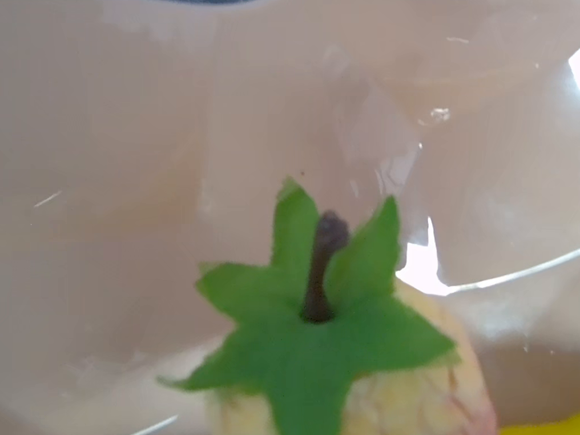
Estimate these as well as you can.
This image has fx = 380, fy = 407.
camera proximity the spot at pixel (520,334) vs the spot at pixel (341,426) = the spot at pixel (341,426)
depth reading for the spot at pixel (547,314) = 10.9 centimeters
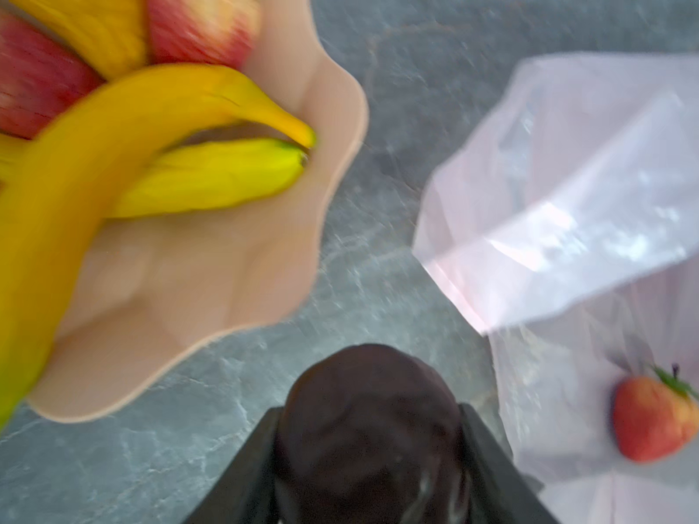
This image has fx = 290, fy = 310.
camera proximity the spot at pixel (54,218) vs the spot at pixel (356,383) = the spot at pixel (356,383)
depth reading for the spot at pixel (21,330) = 11.8 centimeters
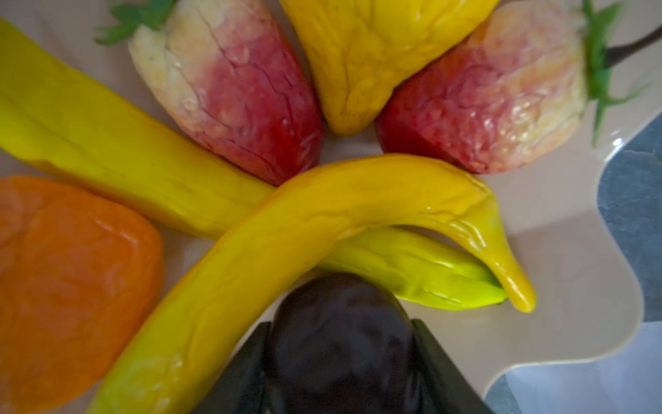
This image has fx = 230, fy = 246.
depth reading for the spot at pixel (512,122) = 7.1 centimeters
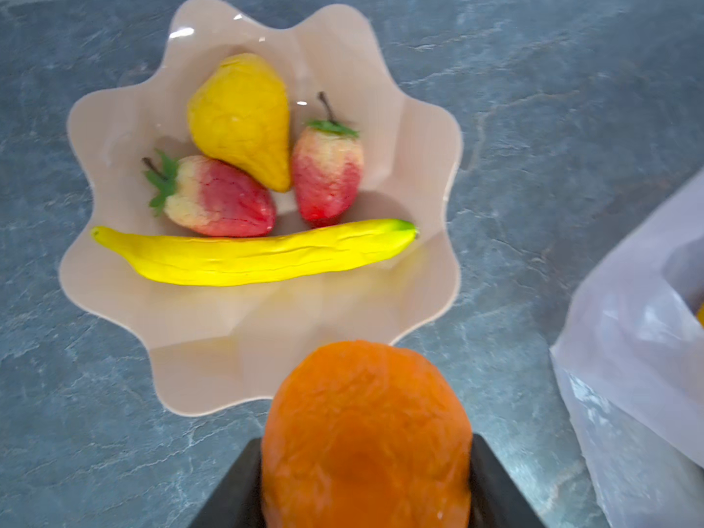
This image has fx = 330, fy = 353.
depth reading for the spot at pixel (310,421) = 7.7 centimeters
